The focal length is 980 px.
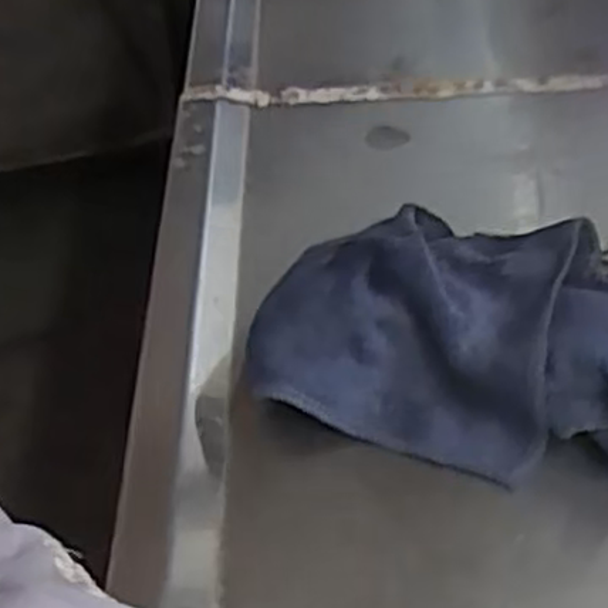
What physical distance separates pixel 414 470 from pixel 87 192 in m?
1.31

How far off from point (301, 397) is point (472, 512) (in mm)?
88

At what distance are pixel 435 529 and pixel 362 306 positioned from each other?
105 mm

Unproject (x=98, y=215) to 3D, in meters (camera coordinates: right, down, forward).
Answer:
(-0.333, -0.143, 1.620)

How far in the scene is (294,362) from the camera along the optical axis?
1.427ft

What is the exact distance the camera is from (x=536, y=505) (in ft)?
1.32

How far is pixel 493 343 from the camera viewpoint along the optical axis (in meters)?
0.41

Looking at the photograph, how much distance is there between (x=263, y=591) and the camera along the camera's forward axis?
0.38 metres

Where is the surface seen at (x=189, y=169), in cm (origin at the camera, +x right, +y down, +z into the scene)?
(-6.4, -7.5, 56.4)

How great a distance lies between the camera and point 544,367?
395mm

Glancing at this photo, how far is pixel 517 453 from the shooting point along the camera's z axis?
16.12 inches

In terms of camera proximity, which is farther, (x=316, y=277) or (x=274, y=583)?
(x=316, y=277)

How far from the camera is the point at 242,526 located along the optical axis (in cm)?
41.1

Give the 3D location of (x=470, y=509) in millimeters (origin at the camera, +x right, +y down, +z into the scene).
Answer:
(70, 86, 402)

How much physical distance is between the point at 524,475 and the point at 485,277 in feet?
0.30

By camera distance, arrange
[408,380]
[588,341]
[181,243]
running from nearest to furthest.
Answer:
[588,341]
[408,380]
[181,243]

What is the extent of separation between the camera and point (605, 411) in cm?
39.3

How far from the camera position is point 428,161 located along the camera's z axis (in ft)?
1.89

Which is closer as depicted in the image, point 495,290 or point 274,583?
point 274,583

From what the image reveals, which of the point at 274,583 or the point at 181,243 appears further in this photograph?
the point at 181,243

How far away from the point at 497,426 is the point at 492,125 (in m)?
0.23

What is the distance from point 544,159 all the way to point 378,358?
19.9 centimetres

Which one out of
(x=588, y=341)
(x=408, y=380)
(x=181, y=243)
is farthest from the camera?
(x=181, y=243)
